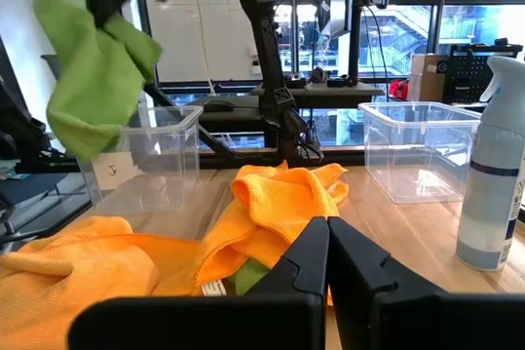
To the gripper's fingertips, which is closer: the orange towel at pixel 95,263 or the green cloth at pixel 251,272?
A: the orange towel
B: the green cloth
B
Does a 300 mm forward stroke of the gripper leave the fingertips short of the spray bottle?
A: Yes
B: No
B
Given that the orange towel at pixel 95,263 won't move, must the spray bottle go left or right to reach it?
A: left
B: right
A
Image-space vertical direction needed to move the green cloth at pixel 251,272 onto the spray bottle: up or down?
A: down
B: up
B
